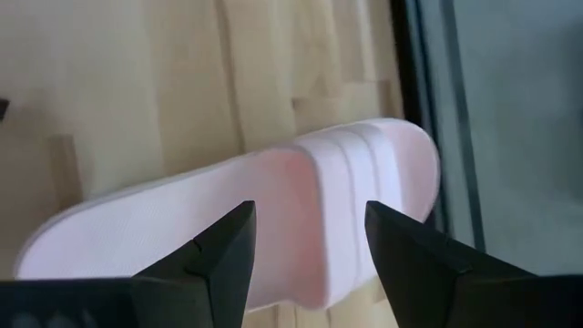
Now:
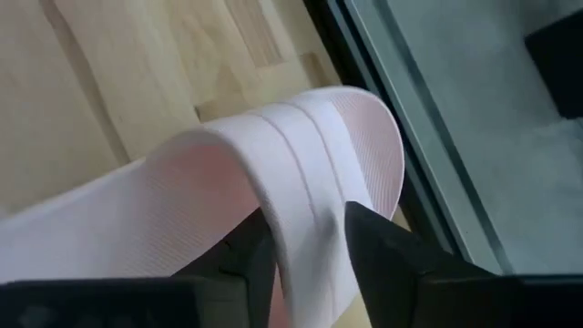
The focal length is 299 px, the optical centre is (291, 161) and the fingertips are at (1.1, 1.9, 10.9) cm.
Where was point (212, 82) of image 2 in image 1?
[309, 84]
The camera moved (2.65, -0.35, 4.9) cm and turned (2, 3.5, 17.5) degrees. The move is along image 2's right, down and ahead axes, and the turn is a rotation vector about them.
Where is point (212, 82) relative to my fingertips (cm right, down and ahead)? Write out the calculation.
Same point in image 1: (309, 84)
Lens distortion: small
With the camera's turn undone = (309, 84) rotated by (-2, -3.5, -17.5) degrees = (269, 96)
Disparity in x = 269 - 212 = 57 px
Pixels from centre = 269 - 291 = -22 px
Depth = (focal length × move right - pixels from centre × move ahead) / disparity = (299 × 2.65 - (-22) × 4.9) / 57 = (792.35 - (-107.8)) / 57 = 900.15 / 57 = 15.8 cm
Right of the camera = (x - centre x) × depth / focal length = (212 - 291) × 15.8 / 299 = -4.2 cm
Down from the camera = (y - centre y) × depth / focal length = (82 - 161) × 15.8 / 299 = -4.2 cm
Offset = (right, down, depth) - fingertips = (-4.2, -4.2, 15.8) - (1.1, 1.9, 10.9) = (-5.3, -6.1, 4.9) cm
Is that point where the fingertips would close? no
